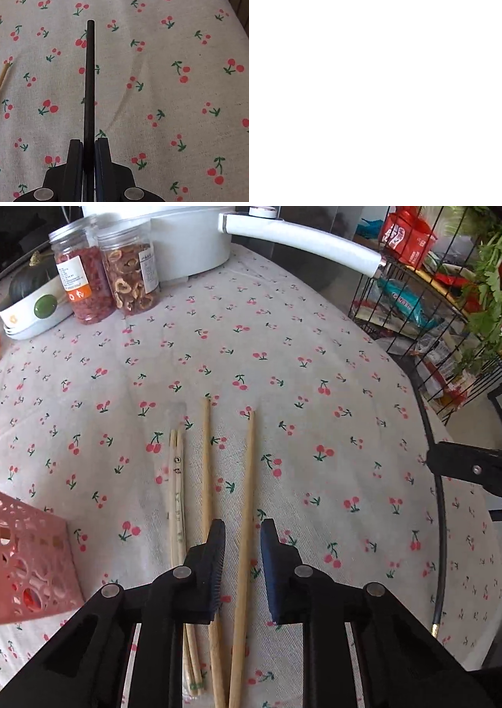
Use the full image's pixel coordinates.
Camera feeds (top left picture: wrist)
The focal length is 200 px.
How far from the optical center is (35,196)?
7.6cm

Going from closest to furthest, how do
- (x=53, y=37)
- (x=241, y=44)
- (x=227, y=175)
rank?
(x=227, y=175), (x=241, y=44), (x=53, y=37)

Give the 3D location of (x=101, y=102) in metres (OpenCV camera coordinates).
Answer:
(-0.017, 0.002, 0.187)

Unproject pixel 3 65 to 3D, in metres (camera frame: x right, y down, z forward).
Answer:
(-0.116, -0.033, 0.211)

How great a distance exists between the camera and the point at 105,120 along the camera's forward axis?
183mm

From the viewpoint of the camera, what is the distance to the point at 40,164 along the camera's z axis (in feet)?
0.595

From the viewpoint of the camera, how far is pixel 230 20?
0.187 meters

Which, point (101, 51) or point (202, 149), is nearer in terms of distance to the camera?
point (202, 149)

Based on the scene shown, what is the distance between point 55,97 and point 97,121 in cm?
4.2

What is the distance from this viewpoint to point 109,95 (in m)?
0.188

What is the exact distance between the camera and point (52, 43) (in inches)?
8.23

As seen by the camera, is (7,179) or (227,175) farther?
(7,179)

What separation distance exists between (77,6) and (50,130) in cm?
11.9

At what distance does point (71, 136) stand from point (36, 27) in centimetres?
11.3

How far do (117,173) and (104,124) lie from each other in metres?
0.086

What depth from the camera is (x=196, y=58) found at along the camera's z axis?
0.182 m

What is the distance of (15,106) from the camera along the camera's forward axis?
0.198 metres
